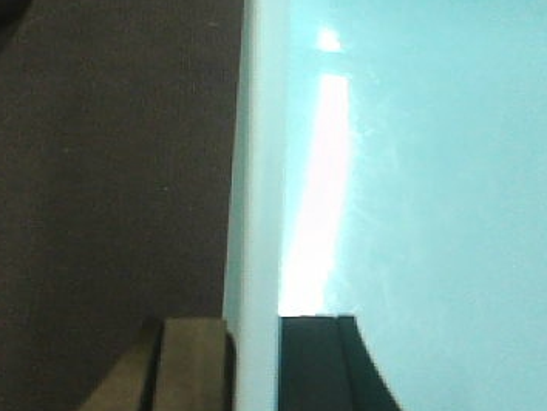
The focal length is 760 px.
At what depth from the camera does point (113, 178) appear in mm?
541

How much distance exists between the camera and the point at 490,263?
21.4cm

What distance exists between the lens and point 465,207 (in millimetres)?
214

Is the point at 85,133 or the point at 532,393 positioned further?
the point at 85,133

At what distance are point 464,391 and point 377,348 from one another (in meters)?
0.025

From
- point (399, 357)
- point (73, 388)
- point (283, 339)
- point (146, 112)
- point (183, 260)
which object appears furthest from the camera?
point (146, 112)

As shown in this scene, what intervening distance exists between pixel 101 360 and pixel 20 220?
116mm

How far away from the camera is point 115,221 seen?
52.0 cm

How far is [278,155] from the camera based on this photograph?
0.109 meters

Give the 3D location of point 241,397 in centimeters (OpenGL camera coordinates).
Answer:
(-0.4, -2.2, -9.1)

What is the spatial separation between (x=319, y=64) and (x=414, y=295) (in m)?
0.070

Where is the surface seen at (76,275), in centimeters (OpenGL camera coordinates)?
(-12.6, -4.5, -49.2)

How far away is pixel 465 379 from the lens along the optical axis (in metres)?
0.212

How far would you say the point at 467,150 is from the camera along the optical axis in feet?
0.713

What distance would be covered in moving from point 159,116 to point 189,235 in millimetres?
112

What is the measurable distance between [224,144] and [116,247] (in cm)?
12.1

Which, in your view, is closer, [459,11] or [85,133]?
[459,11]

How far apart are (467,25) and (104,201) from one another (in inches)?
13.92

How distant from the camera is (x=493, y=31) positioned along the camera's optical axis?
0.226 meters

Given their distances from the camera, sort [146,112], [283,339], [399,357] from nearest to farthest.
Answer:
[283,339] < [399,357] < [146,112]

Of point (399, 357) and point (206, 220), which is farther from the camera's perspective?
point (206, 220)

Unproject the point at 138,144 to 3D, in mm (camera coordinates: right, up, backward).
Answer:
(-100, 45, -563)

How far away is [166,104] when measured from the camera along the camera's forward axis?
0.592 metres
